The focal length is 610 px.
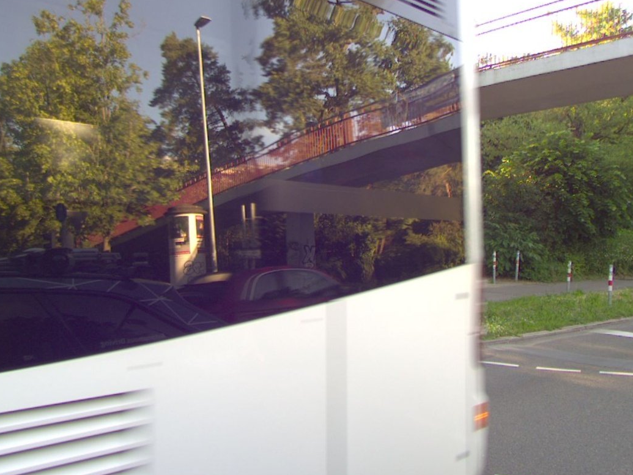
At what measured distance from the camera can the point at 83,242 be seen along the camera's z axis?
149 centimetres

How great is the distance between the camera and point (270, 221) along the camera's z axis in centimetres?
196

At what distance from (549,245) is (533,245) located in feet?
5.24

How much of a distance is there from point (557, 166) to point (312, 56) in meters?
21.6

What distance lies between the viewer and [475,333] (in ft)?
30.6

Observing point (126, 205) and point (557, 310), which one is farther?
point (557, 310)

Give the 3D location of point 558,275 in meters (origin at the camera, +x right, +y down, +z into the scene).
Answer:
(7.67, 1.16, 19.92)

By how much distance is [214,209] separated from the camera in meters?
1.78

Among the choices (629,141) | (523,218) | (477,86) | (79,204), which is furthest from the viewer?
(629,141)

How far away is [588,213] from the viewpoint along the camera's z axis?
21558 millimetres

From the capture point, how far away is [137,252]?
5.28ft

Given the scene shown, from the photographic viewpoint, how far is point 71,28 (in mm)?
1498

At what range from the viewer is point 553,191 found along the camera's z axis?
21.6 metres

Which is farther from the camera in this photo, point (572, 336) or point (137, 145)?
point (572, 336)

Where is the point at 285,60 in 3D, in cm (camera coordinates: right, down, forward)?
(-11, -57, 203)

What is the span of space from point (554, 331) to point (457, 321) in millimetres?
1753

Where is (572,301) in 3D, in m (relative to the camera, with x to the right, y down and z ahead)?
(5.38, 1.29, 13.23)

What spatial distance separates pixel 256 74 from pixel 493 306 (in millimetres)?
9637

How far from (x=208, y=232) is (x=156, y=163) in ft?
0.87

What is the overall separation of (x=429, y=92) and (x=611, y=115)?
2469 cm

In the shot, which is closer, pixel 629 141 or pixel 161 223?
pixel 161 223

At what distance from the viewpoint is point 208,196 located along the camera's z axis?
192cm

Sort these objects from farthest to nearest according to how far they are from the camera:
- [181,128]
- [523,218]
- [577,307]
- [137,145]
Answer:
[523,218], [577,307], [181,128], [137,145]
